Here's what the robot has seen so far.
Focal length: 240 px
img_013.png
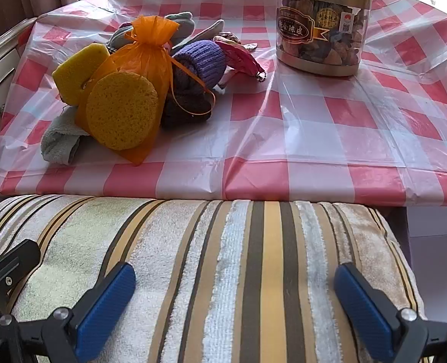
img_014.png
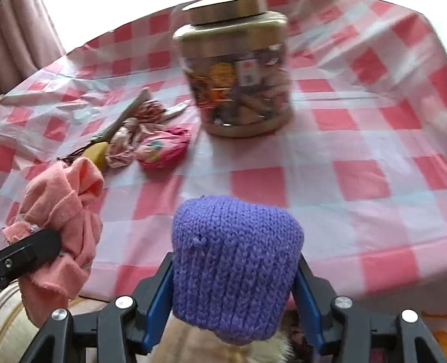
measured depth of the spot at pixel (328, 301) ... 0.072 meters.
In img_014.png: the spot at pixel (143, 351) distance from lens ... 0.059 meters.
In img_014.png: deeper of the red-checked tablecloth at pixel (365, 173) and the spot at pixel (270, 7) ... The spot at pixel (270, 7).
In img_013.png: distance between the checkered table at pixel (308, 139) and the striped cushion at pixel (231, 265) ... 0.153 meters.
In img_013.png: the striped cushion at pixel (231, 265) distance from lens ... 0.109 meters.
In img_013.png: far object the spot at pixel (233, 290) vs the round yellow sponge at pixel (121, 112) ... The round yellow sponge at pixel (121, 112).
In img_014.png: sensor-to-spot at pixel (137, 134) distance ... 0.338 meters.
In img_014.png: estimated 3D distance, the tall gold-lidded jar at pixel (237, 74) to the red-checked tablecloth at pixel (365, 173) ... 0.171 meters.
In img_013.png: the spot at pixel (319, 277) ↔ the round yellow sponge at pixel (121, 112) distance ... 0.210 meters.
